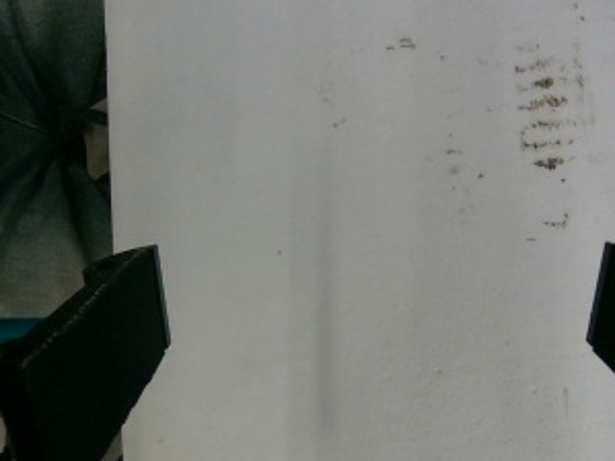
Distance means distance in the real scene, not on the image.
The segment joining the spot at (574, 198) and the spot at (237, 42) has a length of 20.4 centimeters.
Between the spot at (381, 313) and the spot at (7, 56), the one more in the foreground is the spot at (381, 313).
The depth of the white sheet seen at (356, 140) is 24.1 centimeters.
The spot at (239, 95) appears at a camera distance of 24.3 centimeters.
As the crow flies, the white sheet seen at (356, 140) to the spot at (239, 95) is 6.8 centimeters.
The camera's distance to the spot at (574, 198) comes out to 24.0 centimeters.
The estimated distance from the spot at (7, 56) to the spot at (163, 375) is 28.4 centimeters.
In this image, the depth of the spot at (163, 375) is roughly 23.5 centimeters.
